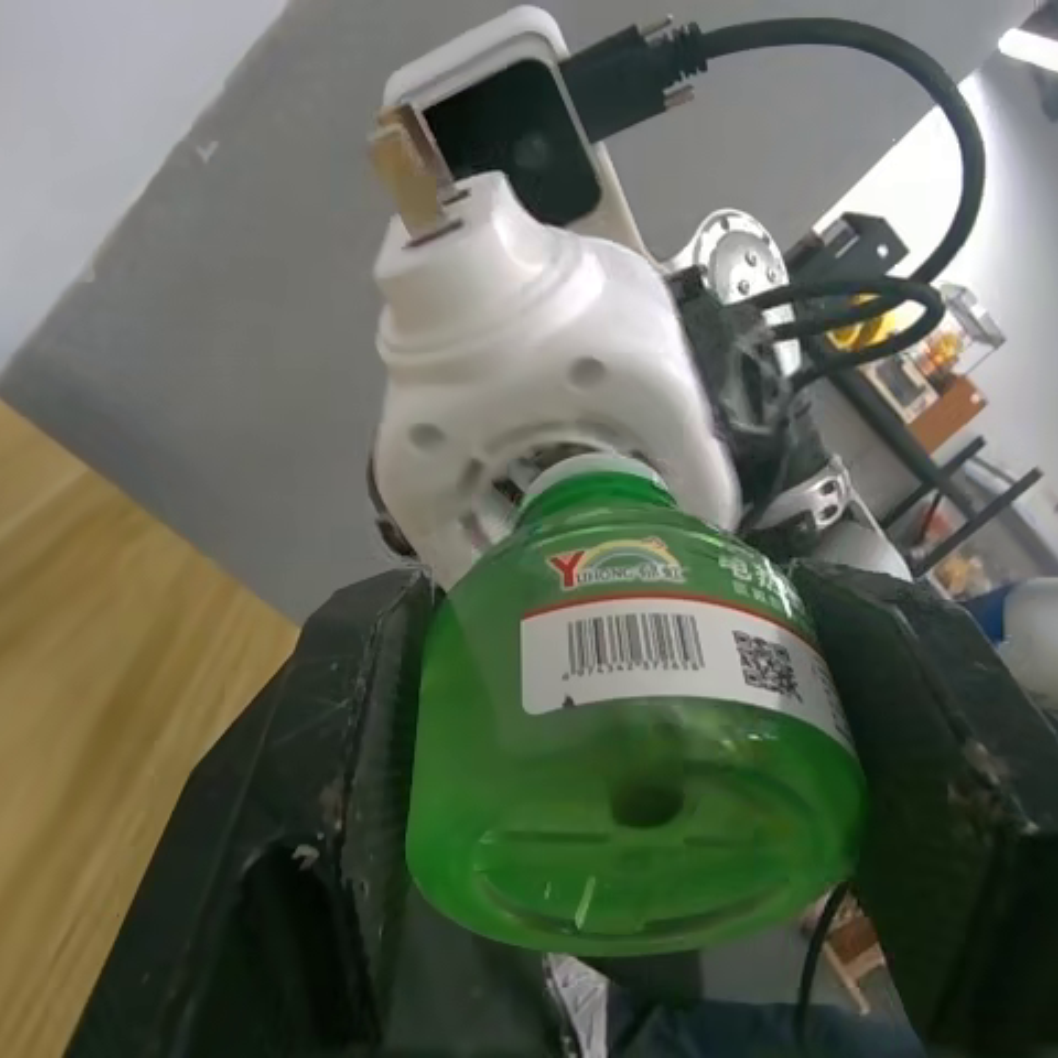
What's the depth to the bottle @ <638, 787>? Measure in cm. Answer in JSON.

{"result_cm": 6.7}

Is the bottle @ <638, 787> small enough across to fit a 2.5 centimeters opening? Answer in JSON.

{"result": false}

